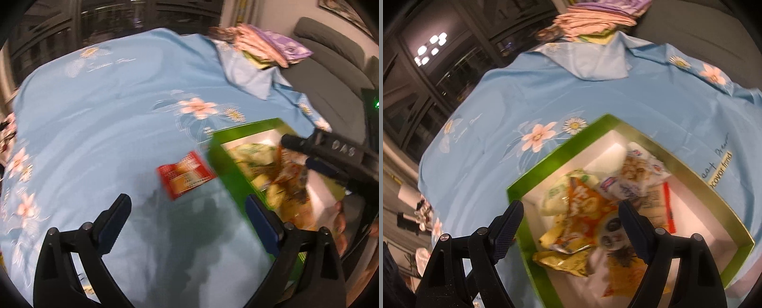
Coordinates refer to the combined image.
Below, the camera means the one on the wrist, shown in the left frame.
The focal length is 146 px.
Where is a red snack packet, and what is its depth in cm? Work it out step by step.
Pixel: (186, 174)
Opposite edges: (163, 185), (203, 163)
Apparent size = √((203 − 163)² + (185 − 163)²) = 46 px
True size ≈ 7.8 cm
Depth = focal length × true size ÷ apparent size = 146 × 7.8 ÷ 46 = 24.8 cm
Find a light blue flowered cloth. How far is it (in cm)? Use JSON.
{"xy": [106, 118], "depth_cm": 32.8}
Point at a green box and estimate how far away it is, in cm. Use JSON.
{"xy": [225, 165], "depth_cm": 21.3}
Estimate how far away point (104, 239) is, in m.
0.063
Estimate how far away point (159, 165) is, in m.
0.257
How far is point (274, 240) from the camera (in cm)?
6.1
